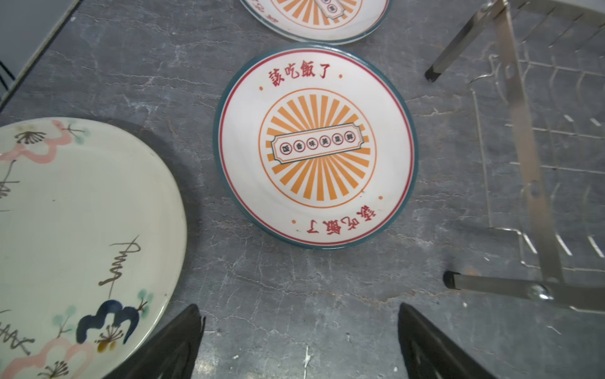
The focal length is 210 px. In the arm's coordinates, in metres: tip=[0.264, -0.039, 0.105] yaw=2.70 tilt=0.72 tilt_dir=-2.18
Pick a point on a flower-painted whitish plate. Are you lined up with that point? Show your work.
Flower-painted whitish plate: at (82, 230)
Spot straight below the gripper: (282, 280)
Error right in the picture ≈ -0.166 m
Error up in the picture ≈ 0.042 m
Picture right, in the arm's axes = (cos(yaw), sin(yaw)) = (cos(2.70), sin(2.70)) = (-0.904, 0.427)
Picture up, in the arm's axes = (-sin(yaw), cos(yaw)) = (-0.427, -0.904)
Move = error right × picture right + error up × picture up = -0.166 × (-0.904, 0.427) + 0.042 × (-0.427, -0.904) = (0.132, -0.109) m
New position = tip + move = (0.264, -0.039) + (0.132, -0.109) = (0.396, -0.148) m
Length of the move = √(0.132² + (-0.109)²) = 0.171 m
Lined up (within 0.02 m)? 0.171 ≥ 0.02, so no
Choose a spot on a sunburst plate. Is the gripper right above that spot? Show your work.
Sunburst plate: at (314, 147)
Spot straight below the gripper: (282, 280)
Error right in the picture ≈ 0.031 m
Error up in the picture ≈ 0.121 m
Picture right, in the arm's axes = (cos(yaw), sin(yaw)) = (cos(2.70), sin(2.70)) = (-0.904, 0.427)
Picture up, in the arm's axes = (-sin(yaw), cos(yaw)) = (-0.427, -0.904)
Move = error right × picture right + error up × picture up = 0.031 × (-0.904, 0.427) + 0.121 × (-0.427, -0.904) = (-0.080, -0.096) m
New position = tip + move = (0.264, -0.039) + (-0.080, -0.096) = (0.184, -0.135) m
Length of the move = √((-0.080)² + (-0.096)²) = 0.125 m
Lined up (within 0.02 m)? 0.125 ≥ 0.02, so no
